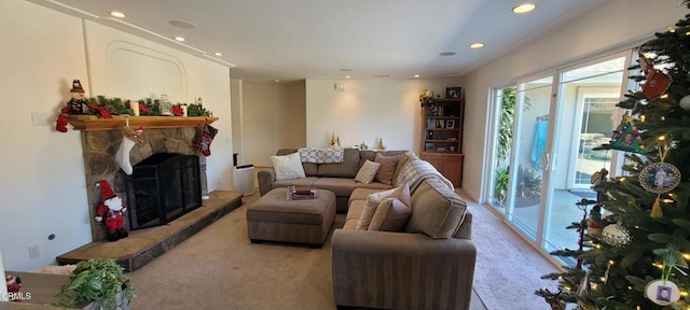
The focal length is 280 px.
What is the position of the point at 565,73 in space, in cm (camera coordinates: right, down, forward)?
(214, -79, 274)

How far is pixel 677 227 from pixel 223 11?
306 cm

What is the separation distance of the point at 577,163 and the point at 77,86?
4.76 metres

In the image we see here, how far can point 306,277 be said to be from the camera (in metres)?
2.56

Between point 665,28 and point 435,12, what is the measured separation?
56.7 inches

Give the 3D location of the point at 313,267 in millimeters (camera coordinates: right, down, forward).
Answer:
(-308, 1090, 2734)

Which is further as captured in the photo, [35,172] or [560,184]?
[560,184]

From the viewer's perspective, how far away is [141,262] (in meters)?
2.68

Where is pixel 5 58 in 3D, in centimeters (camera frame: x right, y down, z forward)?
(-254, -72, 212)

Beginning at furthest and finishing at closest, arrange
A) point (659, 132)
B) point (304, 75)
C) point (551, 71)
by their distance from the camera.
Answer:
point (304, 75), point (551, 71), point (659, 132)

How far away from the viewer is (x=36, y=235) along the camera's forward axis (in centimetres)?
236

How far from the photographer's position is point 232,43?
3.52 m

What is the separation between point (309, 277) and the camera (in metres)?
2.56

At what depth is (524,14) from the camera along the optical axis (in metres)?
2.43

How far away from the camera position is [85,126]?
2.60m

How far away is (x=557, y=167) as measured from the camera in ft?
9.55

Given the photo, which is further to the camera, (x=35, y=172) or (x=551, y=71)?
(x=551, y=71)

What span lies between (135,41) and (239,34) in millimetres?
1201

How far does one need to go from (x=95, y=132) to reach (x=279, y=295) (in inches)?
95.2

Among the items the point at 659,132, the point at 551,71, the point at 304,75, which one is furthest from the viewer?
the point at 304,75

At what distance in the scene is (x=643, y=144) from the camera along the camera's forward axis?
3.76 ft

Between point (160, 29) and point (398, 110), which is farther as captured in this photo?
point (398, 110)

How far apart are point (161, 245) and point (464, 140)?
536cm
